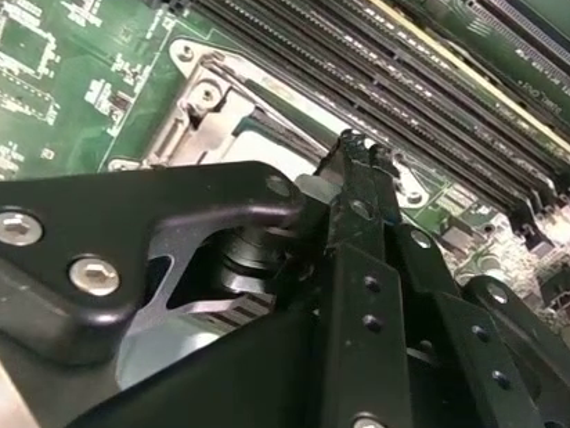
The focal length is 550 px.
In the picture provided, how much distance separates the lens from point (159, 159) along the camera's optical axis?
195mm

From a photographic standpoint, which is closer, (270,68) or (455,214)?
(270,68)

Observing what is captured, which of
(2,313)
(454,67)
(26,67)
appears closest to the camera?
(2,313)

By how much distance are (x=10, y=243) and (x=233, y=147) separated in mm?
120

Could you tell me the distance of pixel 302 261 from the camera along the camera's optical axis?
4.46 inches

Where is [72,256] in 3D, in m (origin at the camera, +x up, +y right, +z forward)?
(-0.005, -0.027, 0.072)

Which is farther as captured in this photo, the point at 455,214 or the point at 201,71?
the point at 455,214

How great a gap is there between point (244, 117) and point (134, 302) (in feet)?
0.38

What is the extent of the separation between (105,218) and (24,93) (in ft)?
0.45

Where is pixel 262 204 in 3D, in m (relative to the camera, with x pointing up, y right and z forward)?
(0.002, -0.004, 0.102)

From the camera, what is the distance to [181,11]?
15.4cm

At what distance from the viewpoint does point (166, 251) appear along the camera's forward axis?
0.294 feet

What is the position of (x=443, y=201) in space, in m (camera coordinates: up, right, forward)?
(0.005, 0.058, 0.198)

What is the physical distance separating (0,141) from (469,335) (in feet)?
0.61

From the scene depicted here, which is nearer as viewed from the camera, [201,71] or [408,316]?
[408,316]

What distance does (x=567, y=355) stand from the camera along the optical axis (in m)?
0.10

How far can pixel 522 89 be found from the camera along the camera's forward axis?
0.17 m

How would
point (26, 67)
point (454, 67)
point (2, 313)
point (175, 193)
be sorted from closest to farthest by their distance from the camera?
1. point (2, 313)
2. point (175, 193)
3. point (454, 67)
4. point (26, 67)

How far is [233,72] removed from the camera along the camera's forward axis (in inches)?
6.85

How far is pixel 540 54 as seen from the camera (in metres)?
0.15

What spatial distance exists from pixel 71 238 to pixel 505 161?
14.9cm

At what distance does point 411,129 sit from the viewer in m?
0.18

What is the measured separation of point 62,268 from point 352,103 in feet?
0.41
